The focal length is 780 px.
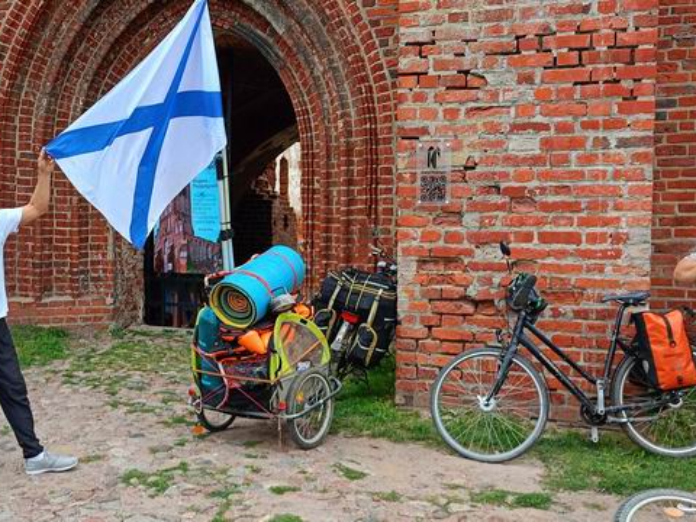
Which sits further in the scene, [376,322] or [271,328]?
[376,322]

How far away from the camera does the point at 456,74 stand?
536 cm

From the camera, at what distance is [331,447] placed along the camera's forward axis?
15.8 ft

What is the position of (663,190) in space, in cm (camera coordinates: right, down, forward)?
(245, -55, 647)

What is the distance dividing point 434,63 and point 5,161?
5412mm

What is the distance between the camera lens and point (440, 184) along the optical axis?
5.41 metres

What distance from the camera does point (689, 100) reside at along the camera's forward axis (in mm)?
6412

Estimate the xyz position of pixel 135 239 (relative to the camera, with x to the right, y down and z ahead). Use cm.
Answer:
(-133, -13, 479)

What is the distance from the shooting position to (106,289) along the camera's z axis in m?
8.97

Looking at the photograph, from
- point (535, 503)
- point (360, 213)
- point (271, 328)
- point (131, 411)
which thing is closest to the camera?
point (535, 503)

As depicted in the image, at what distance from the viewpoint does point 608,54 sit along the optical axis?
5.15 metres

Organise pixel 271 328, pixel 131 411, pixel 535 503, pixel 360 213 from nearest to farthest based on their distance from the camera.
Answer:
pixel 535 503 → pixel 271 328 → pixel 131 411 → pixel 360 213

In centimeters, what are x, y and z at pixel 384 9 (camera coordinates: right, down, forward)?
(34, -239, 754)

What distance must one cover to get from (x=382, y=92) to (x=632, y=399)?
3.81m

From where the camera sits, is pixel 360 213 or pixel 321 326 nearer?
pixel 321 326

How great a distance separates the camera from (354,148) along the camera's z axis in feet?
25.8

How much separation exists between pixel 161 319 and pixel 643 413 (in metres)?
6.29

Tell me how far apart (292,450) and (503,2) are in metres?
3.18

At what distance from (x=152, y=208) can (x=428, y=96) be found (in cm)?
201

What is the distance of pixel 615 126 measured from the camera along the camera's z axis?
515 centimetres

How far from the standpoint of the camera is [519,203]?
5295 millimetres

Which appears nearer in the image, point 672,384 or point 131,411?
point 672,384

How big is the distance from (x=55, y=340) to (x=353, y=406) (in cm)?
411
